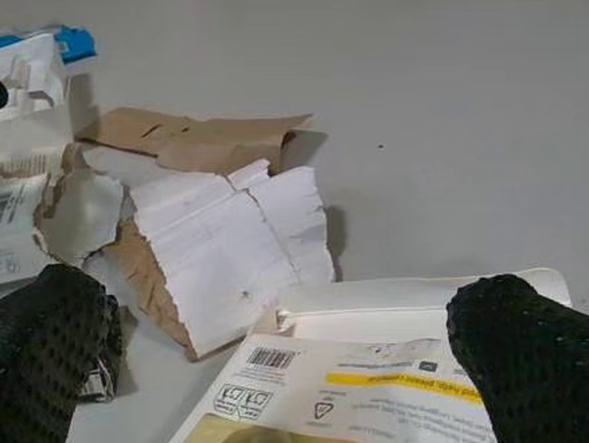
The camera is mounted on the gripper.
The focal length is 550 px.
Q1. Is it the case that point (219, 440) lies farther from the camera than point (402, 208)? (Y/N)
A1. N

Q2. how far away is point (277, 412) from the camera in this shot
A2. 0.158 m

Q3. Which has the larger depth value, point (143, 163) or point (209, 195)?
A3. point (143, 163)

